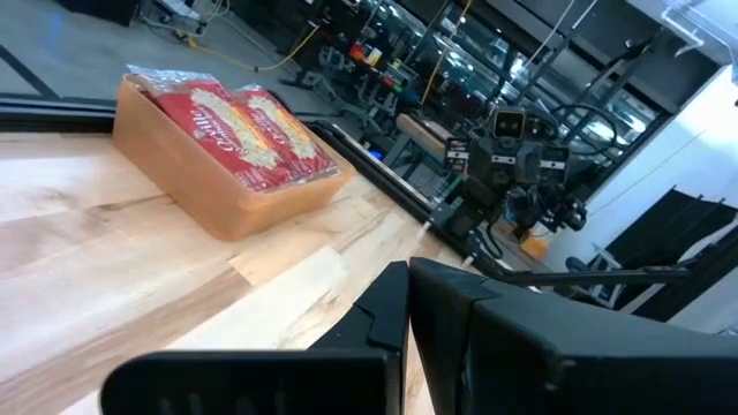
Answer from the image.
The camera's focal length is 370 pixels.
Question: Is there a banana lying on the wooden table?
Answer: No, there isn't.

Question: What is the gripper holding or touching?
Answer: The gripper doesn't appear to be holding anything.

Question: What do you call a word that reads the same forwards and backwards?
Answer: A word that reads the same in both directions is called a palindrome.

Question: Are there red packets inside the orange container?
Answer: Yes, there are.

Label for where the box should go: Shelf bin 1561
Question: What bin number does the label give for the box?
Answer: The label says the box goes in shelf bin 1561.

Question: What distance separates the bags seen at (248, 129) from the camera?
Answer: 1.4 feet

